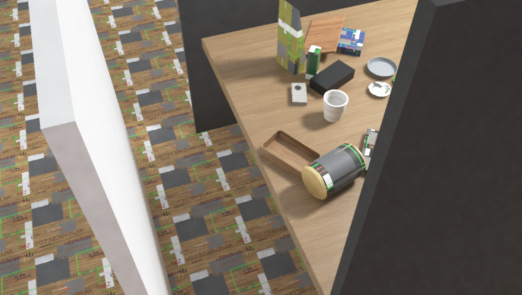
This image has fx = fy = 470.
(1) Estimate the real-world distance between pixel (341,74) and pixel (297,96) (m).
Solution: 0.13
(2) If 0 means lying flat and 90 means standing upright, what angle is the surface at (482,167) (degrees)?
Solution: 90
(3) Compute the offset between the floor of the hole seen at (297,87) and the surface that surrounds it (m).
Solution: 0.01
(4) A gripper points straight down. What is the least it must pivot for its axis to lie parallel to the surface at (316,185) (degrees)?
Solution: 0
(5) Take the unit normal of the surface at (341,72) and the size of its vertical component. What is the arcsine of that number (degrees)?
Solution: 90
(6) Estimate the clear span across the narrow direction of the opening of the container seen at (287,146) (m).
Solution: 0.06
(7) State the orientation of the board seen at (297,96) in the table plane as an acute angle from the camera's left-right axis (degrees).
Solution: 89
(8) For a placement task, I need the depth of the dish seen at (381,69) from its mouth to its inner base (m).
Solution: 0.01
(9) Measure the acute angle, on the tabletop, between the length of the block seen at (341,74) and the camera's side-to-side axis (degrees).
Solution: 43
